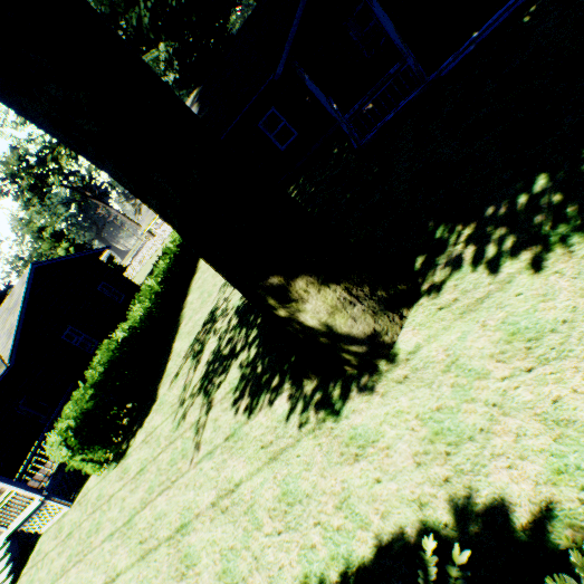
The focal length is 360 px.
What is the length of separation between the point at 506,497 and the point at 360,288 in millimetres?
3086

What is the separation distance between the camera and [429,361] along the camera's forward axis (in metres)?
5.03

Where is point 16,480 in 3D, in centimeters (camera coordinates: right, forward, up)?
(-938, 1163, -644)

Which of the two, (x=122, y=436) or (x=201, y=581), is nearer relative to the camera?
(x=201, y=581)

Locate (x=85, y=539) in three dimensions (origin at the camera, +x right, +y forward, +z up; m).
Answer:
(-5.93, 9.78, -7.13)

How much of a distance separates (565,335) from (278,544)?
15.0 ft

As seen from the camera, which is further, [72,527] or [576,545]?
[72,527]

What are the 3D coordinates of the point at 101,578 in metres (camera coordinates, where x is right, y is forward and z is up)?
(-4.43, 7.88, -6.67)

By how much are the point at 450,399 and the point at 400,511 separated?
146 cm

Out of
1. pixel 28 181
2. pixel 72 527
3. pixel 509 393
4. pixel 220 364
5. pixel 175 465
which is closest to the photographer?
pixel 509 393

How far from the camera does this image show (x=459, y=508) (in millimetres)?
3621

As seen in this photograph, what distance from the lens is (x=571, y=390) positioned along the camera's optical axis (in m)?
3.58

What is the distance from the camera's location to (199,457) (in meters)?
7.98

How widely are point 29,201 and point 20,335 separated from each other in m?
37.9

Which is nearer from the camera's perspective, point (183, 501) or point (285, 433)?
point (285, 433)

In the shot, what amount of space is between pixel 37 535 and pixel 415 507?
52.0ft

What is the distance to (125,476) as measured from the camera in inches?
410

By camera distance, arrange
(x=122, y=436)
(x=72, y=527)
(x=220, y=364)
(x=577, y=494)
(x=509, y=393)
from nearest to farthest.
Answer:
(x=577, y=494), (x=509, y=393), (x=220, y=364), (x=72, y=527), (x=122, y=436)

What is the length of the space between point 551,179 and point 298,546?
6394 mm

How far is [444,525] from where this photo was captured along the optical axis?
362 cm

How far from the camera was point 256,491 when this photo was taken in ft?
19.5

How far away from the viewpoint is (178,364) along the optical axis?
1311cm

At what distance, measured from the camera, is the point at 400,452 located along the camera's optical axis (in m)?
4.48
